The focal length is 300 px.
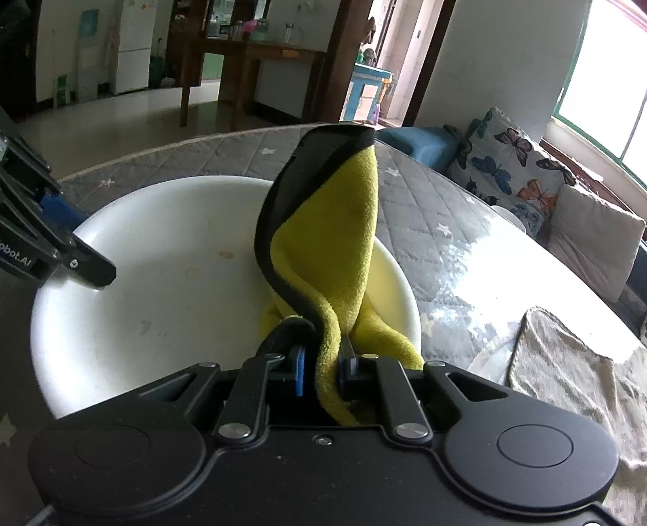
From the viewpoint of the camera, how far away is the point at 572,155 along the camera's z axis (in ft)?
4.760

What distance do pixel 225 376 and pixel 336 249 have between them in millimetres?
82

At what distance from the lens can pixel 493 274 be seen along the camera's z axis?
29.6 cm

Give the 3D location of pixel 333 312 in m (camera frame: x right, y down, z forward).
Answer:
(0.004, 0.020, 0.137)

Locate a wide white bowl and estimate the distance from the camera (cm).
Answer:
[162,283], 18.3 cm

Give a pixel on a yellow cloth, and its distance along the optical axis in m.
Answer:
[340, 227], 0.142 m

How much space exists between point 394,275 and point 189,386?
140 millimetres

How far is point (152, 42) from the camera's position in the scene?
2.624 m

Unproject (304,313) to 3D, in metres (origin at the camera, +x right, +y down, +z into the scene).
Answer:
(-0.009, 0.020, 0.137)

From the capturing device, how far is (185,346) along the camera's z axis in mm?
158

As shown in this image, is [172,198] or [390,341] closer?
[390,341]

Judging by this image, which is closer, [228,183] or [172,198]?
[172,198]

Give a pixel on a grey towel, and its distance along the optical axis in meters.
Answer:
(566, 364), 0.219 meters

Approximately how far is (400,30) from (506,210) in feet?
10.876

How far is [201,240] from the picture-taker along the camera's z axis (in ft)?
0.698

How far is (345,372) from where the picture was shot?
99mm

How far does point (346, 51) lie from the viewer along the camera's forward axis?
6.066 ft

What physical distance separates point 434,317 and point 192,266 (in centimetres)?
18.7

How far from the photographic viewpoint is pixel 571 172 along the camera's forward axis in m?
1.064
